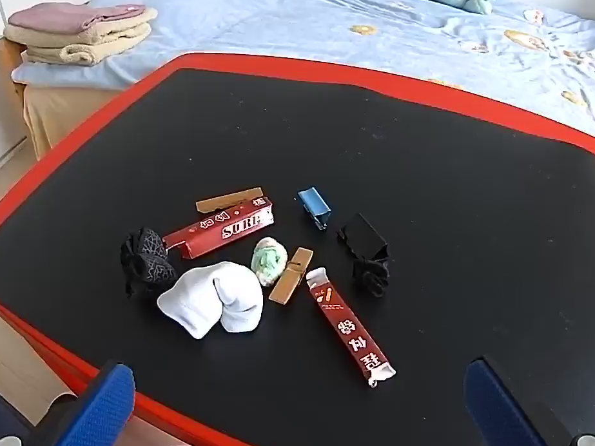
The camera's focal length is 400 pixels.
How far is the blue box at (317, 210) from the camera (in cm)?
33.3
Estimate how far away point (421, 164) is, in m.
0.384
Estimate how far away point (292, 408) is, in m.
0.228
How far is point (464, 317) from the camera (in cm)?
26.7
